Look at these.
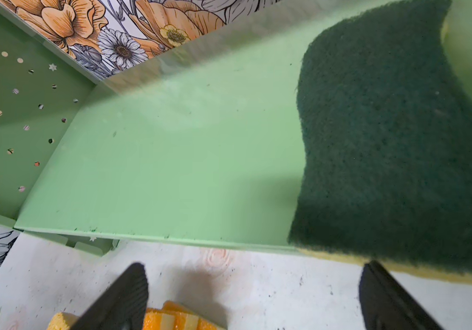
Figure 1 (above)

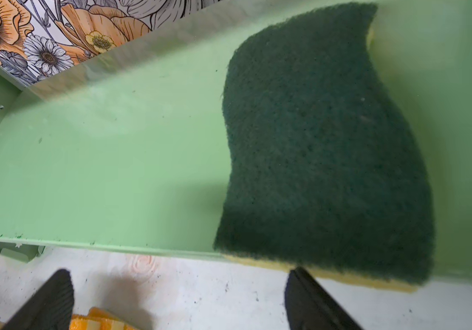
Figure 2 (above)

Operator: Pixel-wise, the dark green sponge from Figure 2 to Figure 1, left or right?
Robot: Right.
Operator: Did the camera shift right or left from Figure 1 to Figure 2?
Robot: Right.
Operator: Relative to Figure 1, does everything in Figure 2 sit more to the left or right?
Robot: Left.
